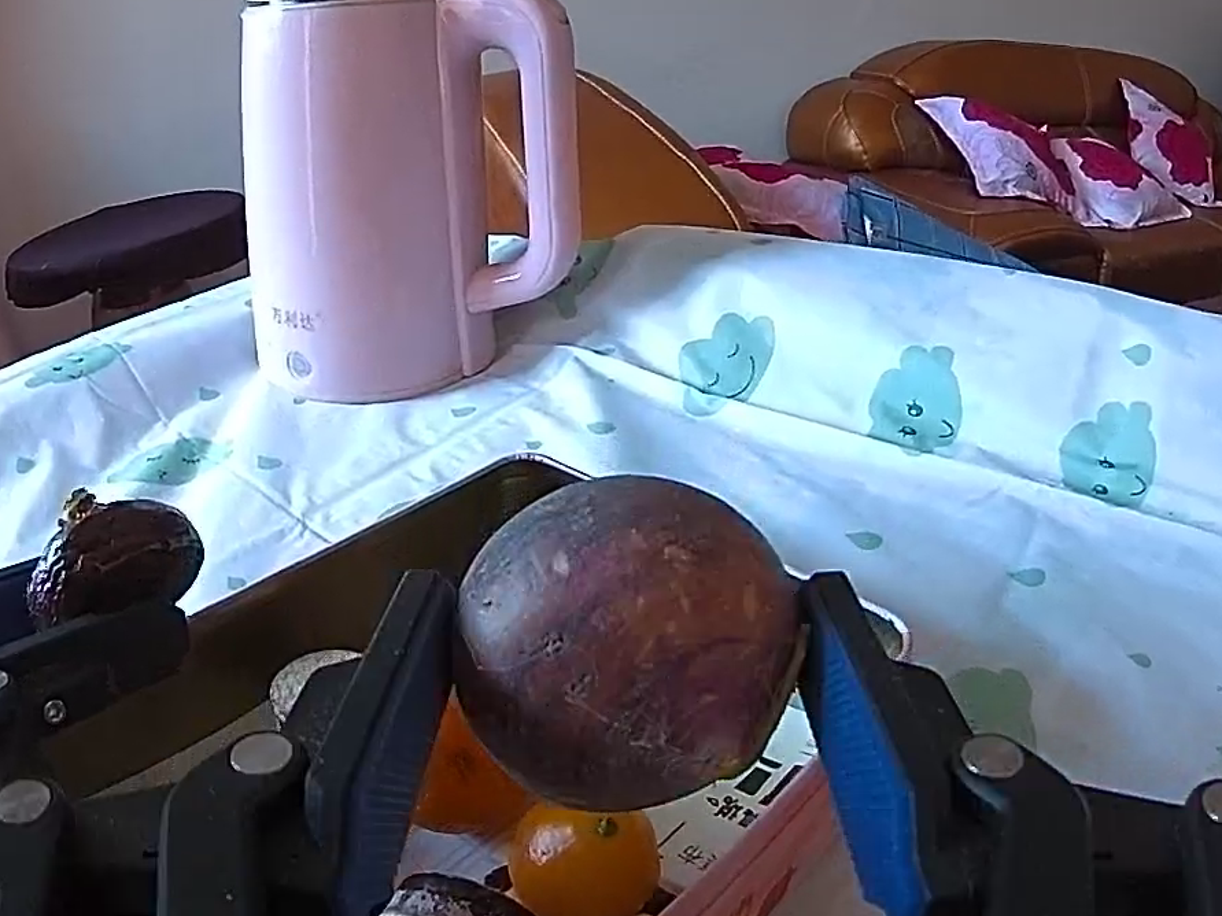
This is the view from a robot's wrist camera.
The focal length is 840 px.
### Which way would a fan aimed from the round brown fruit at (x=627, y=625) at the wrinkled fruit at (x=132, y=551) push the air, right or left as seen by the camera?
Left.

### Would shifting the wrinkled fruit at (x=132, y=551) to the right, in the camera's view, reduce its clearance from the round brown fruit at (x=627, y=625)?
Yes.

